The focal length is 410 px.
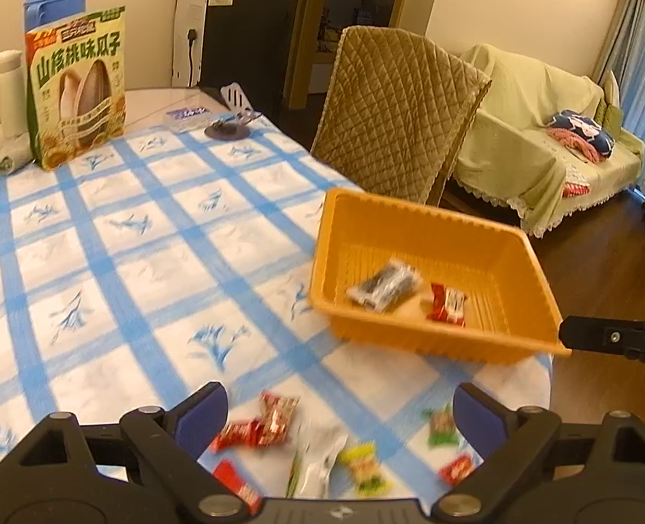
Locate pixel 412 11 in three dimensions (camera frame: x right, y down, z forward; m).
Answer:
(0.468, -1.362, 1.877)

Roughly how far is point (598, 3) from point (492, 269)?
390.5cm

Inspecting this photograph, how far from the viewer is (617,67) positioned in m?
3.108

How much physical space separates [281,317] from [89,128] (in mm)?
511

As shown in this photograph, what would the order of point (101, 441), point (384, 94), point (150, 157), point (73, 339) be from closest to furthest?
point (101, 441) < point (73, 339) < point (150, 157) < point (384, 94)

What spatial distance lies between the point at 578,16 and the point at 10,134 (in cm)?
386.7

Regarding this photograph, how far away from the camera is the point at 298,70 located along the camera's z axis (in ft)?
9.490

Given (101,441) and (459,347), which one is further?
(459,347)

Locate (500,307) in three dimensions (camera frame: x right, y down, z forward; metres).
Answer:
(0.228, 0.057, 0.487)

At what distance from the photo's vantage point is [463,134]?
3.104ft

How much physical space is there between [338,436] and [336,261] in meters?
0.216

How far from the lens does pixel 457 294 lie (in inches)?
17.52

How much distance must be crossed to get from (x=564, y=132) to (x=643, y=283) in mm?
1176

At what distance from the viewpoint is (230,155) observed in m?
0.676

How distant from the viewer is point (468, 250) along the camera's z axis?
20.65 inches

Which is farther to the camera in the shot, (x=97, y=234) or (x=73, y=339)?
(x=97, y=234)

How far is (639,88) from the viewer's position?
301.6 cm

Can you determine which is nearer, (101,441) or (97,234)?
(101,441)

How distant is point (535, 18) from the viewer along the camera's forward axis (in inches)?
87.51

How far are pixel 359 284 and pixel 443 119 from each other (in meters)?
0.635

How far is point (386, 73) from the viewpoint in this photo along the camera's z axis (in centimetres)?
97.7

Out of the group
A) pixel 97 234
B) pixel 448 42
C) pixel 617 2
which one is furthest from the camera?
pixel 617 2

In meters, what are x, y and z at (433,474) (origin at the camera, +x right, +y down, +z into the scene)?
(0.094, 0.181, 0.307)
